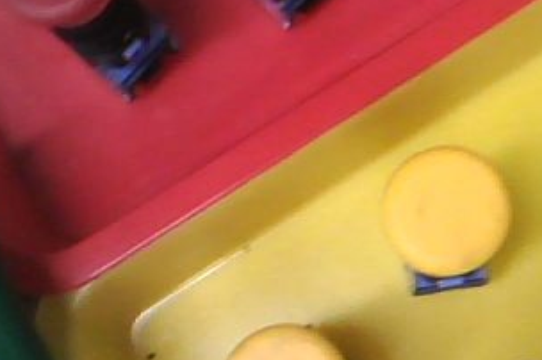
The true width of the yellow-capped button at pixel (x=446, y=212) is 4 cm.
